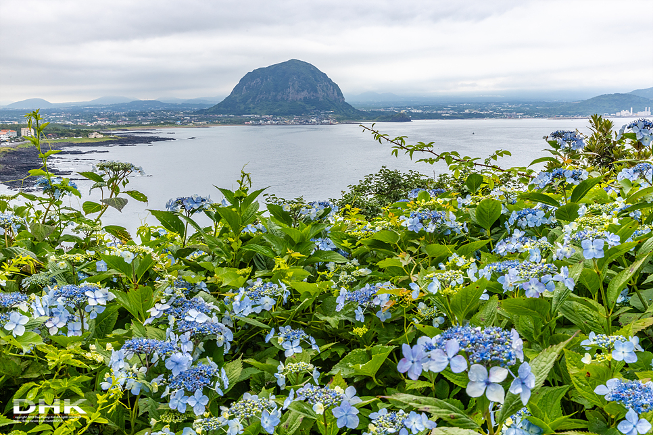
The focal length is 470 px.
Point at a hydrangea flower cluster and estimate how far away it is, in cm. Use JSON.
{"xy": [476, 356], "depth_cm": 55.9}
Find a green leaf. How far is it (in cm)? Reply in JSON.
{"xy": [526, 306], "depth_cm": 78.0}
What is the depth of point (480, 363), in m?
0.57
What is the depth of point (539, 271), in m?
0.79
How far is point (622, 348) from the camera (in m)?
0.67
